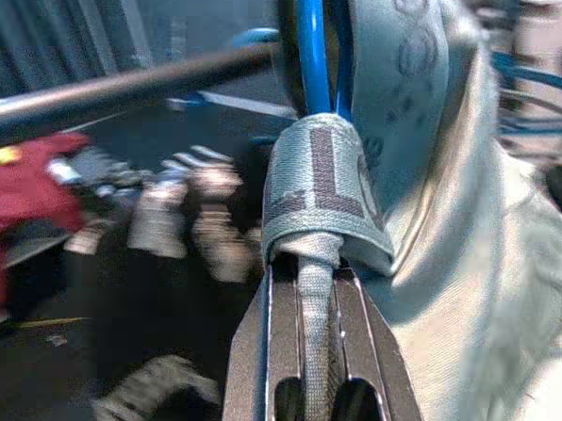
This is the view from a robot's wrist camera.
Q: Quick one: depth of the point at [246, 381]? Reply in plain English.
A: Around 2.6 in.
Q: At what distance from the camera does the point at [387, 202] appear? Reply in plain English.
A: I'd estimate 5.3 in.
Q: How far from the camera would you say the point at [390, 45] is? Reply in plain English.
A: Maybe 4.9 in.
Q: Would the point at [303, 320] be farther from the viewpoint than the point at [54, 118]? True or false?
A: False.
